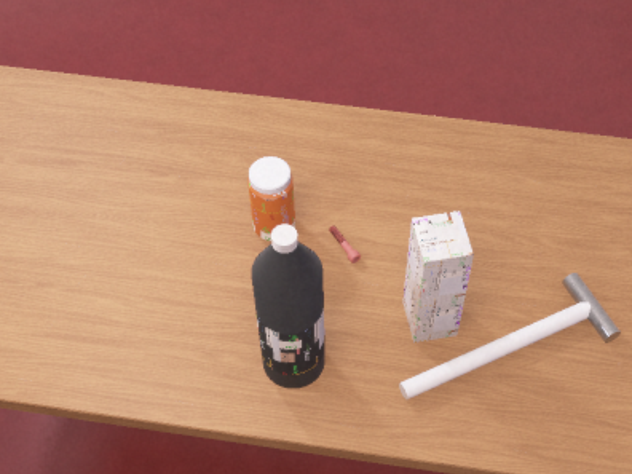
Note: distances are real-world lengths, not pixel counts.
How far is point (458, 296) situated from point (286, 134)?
1.526 feet

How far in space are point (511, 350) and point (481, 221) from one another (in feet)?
0.778

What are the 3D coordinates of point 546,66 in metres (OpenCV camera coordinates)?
(0.634, -0.469, 2.760)

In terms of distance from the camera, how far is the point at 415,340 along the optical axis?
1.423 metres

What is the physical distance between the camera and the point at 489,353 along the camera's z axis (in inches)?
54.68

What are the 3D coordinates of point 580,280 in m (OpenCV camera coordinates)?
(0.385, 0.063, 1.454)

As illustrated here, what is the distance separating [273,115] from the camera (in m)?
1.678

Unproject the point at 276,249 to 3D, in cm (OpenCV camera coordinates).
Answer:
(-4.5, 1.5, 116.4)

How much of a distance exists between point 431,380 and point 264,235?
0.345m

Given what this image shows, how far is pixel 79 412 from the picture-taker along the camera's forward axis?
4.525ft

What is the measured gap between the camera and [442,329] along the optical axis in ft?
4.627

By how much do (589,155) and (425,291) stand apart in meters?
0.473

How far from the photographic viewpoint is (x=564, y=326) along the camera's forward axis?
4.656ft

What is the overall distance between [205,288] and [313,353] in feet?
0.785

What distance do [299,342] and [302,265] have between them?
0.141 m

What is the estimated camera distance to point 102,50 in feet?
9.249

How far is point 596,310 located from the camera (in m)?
1.423

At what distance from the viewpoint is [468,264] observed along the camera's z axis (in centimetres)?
127.8
